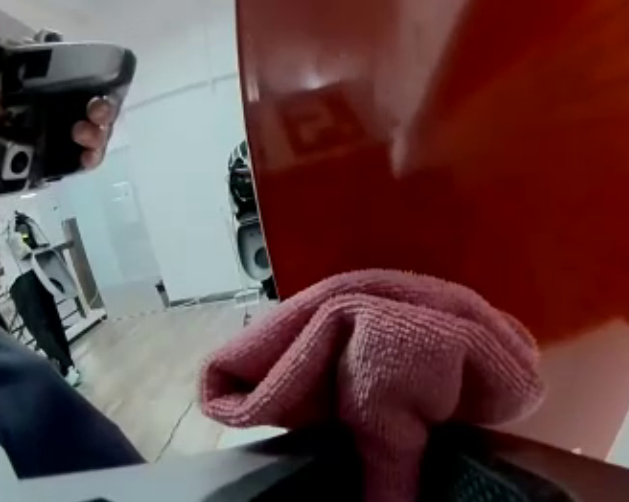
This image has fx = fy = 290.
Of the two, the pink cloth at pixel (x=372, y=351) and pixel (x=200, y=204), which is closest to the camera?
the pink cloth at pixel (x=372, y=351)
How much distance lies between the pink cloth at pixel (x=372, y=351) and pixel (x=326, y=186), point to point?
around 5.5 centimeters
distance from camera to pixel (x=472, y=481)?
around 5.5 centimeters
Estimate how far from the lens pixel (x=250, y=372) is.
around 9.4 centimeters
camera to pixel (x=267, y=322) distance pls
around 9.6 centimeters
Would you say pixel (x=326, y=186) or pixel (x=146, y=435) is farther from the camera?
pixel (x=146, y=435)
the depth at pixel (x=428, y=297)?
around 8.1 centimeters
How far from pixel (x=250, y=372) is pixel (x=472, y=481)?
around 7.5 centimeters
